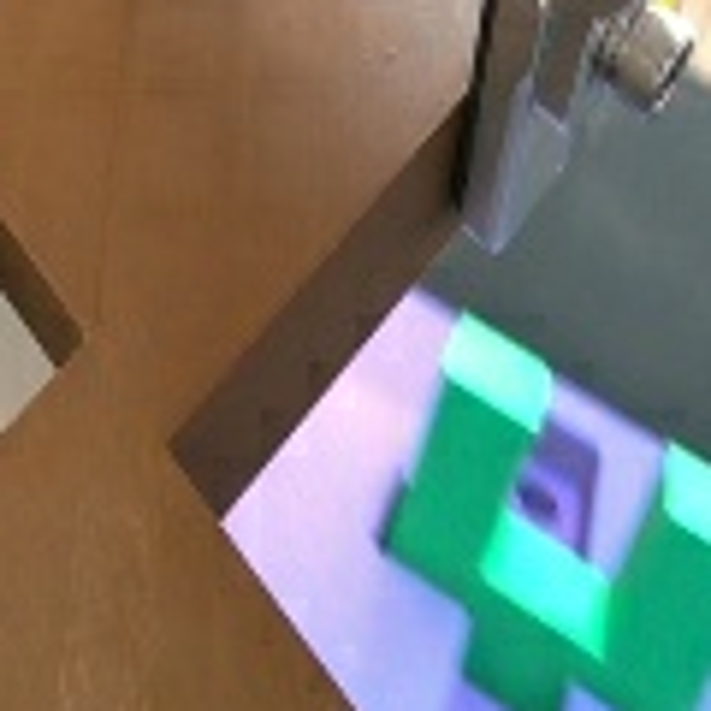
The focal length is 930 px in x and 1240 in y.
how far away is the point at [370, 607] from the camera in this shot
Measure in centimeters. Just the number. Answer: 29.3
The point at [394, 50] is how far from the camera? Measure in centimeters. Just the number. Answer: 13.1
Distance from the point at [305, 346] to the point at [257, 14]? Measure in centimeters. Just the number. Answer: 3.7
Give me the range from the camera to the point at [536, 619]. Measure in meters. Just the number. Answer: 0.301
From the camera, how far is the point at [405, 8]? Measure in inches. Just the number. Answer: 5.3
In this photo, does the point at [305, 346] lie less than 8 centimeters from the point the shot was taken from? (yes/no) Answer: no
